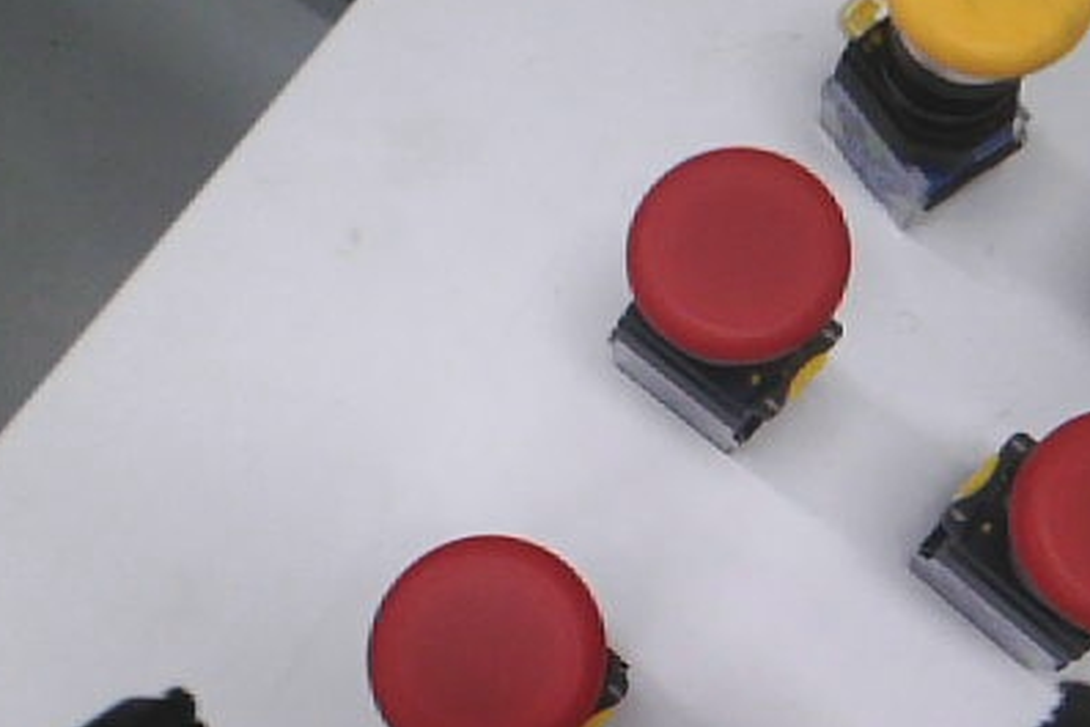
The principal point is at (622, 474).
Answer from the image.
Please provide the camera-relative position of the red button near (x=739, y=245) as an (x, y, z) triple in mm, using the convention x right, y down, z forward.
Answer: 20, -39, 228
